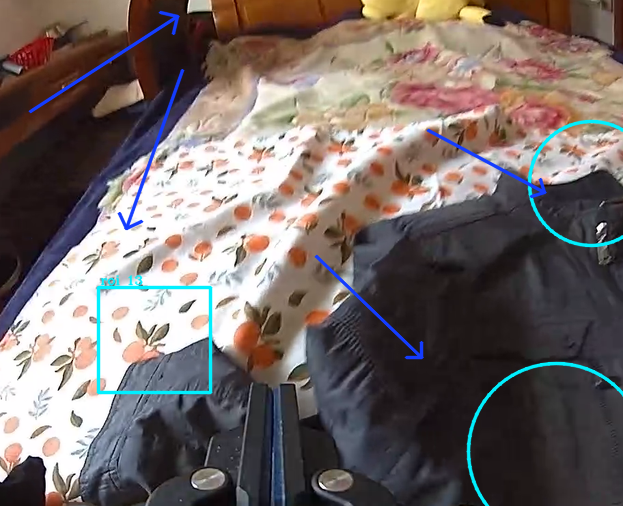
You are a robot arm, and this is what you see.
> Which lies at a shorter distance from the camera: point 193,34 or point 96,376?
Point 96,376.
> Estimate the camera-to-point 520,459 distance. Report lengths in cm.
Approx. 21.1 cm.
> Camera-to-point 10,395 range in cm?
Approx. 31.3 cm.
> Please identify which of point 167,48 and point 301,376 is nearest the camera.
Point 301,376.
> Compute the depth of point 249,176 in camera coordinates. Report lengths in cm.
Approx. 59.0 cm.
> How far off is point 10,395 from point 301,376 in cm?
Approx. 28.6 cm.
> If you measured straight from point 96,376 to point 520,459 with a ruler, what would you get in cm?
Approx. 34.0 cm.
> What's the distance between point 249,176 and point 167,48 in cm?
Approx. 71.0 cm.
